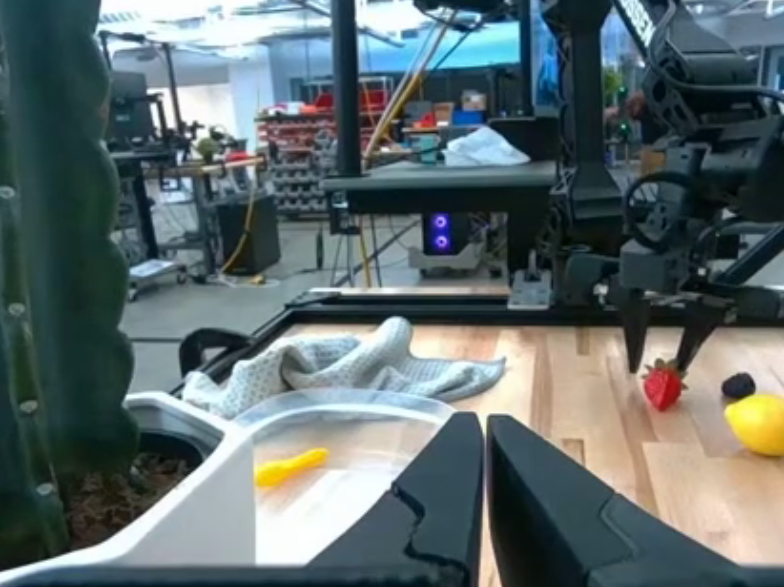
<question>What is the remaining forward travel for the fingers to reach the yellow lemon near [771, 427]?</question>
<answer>12.6 inches</answer>
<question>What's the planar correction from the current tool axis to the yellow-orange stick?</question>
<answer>5.1 inches to the left, then 8.3 inches down</answer>
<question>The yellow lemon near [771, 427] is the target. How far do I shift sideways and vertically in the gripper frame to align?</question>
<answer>9.9 inches to the right, then 6.8 inches down</answer>
